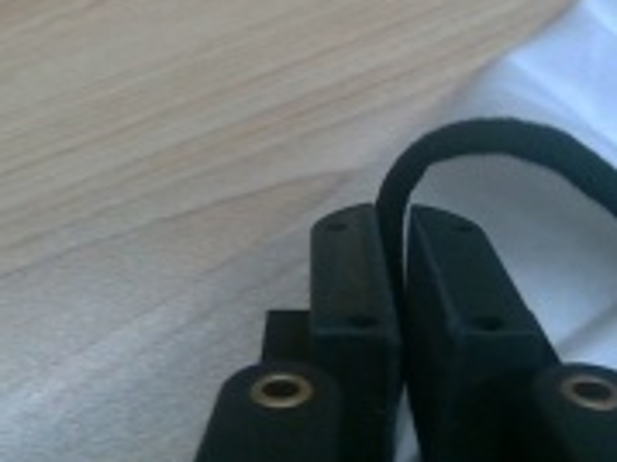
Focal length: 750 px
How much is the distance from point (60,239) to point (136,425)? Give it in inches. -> 1.3 inches
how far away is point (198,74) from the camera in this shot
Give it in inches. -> 5.3 inches
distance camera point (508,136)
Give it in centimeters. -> 10.8 centimeters
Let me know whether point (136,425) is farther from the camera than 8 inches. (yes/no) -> no
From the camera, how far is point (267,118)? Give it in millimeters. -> 130 millimeters
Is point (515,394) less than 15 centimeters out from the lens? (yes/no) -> yes
